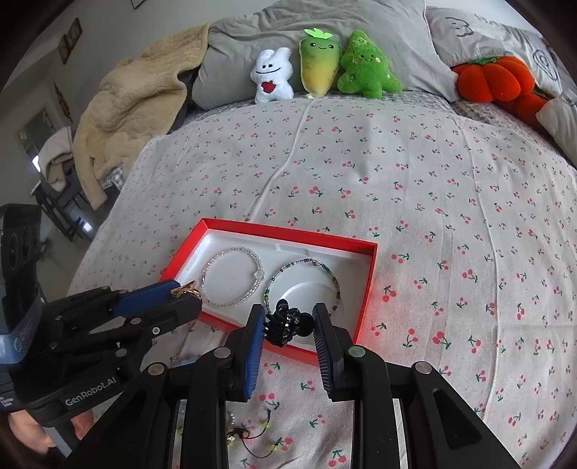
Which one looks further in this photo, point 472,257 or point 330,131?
point 330,131

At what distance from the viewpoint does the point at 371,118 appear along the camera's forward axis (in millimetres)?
303

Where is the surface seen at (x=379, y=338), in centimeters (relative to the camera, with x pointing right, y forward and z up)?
(7.4, 16.5, -7.0)

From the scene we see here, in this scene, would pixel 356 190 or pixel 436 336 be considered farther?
pixel 356 190

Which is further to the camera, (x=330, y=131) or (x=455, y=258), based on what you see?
(x=330, y=131)

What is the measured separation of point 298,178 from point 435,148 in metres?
0.222

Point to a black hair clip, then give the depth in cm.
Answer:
(286, 324), 11.0 cm

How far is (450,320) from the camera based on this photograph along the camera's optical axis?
0.152m

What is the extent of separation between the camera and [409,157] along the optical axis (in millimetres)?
269

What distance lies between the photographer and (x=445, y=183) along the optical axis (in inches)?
9.45

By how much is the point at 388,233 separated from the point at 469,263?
97 mm

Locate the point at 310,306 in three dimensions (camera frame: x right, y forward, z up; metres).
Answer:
(0.016, 0.167, -0.040)

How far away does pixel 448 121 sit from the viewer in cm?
27.3

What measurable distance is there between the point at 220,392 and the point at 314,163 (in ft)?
1.032

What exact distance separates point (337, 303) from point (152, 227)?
327mm

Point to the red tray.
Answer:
(364,288)

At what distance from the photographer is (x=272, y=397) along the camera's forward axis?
0.515 feet

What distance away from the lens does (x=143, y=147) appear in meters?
0.622

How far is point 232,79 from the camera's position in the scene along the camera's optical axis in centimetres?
53.7
